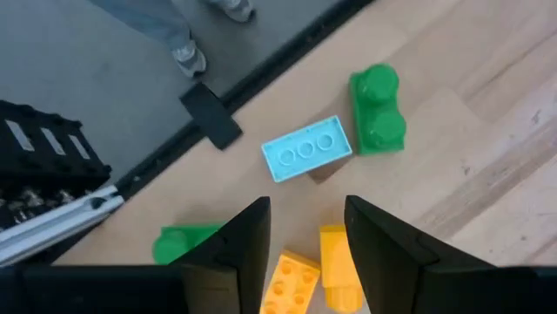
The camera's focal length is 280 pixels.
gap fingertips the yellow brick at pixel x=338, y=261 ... 10 cm
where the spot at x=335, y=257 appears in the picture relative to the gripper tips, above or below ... below
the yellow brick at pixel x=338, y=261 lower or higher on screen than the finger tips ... lower
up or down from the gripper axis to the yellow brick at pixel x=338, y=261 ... down
